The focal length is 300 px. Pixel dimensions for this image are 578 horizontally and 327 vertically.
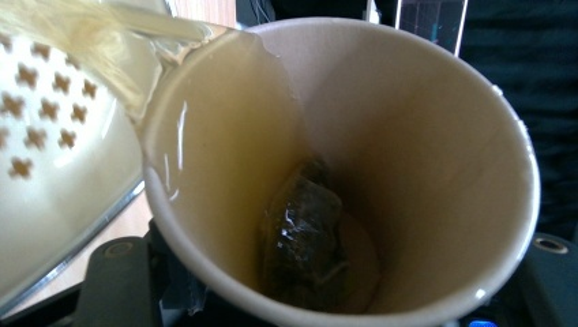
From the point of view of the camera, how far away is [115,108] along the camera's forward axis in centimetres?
13.0

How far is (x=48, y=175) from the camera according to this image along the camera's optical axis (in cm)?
10.9

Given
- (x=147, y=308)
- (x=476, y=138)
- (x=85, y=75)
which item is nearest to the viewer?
(x=147, y=308)

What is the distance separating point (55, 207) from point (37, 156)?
0.065 ft

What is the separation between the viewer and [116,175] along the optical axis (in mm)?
124

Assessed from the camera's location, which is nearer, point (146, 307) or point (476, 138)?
point (146, 307)

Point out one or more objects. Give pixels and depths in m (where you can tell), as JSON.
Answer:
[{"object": "strainer", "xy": [47, 108], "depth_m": 0.109}, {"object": "cup", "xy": [421, 136]}, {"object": "dark wet tea bag", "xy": [304, 230]}]

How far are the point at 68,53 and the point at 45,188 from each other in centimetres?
5.3

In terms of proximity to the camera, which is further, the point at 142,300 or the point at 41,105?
the point at 41,105

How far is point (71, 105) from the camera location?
0.382 ft

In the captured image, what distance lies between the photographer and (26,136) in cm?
10.3

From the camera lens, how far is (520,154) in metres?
0.063

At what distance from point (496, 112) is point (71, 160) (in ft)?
0.467

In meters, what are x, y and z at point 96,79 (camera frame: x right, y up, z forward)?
(-0.082, 0.036, 0.126)

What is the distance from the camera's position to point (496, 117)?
0.068 metres

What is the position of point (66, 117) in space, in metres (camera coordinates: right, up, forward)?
(-0.087, 0.018, 0.115)

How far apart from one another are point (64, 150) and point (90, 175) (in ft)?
0.043

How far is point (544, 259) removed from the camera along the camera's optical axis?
0.191 feet
